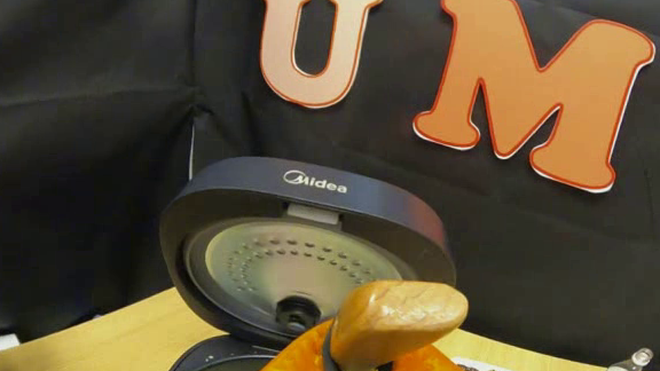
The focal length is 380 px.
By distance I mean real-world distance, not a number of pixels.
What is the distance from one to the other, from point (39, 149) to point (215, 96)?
1.808 feet

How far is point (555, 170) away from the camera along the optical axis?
528 mm

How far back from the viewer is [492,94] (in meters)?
0.561

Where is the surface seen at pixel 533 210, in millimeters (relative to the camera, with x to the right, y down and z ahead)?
(354, 55, 566)

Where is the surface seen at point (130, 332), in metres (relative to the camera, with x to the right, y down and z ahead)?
(-0.344, 0.291, 0.509)

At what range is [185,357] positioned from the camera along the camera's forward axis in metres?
0.310

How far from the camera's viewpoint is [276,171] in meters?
0.196

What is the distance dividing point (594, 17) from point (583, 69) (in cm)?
10.8

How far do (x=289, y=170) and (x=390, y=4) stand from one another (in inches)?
23.61

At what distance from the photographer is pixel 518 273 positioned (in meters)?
0.602

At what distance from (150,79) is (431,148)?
0.759m

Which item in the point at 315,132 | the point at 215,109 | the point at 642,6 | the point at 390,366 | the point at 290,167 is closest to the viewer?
the point at 390,366

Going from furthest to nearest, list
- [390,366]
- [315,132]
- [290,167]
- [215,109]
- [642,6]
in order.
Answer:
1. [215,109]
2. [315,132]
3. [642,6]
4. [290,167]
5. [390,366]

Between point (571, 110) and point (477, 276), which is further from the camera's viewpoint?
point (477, 276)

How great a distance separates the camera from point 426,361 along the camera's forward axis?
0.359ft

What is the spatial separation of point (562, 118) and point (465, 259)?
0.346 m

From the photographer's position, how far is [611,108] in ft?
1.462

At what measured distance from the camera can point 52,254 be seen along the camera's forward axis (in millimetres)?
741

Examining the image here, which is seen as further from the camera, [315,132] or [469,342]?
[315,132]

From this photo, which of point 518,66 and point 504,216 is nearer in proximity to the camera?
point 518,66

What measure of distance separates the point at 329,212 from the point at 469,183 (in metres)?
0.504

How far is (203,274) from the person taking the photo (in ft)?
0.887

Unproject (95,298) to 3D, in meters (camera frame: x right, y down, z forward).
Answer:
(-0.707, 0.398, 0.884)
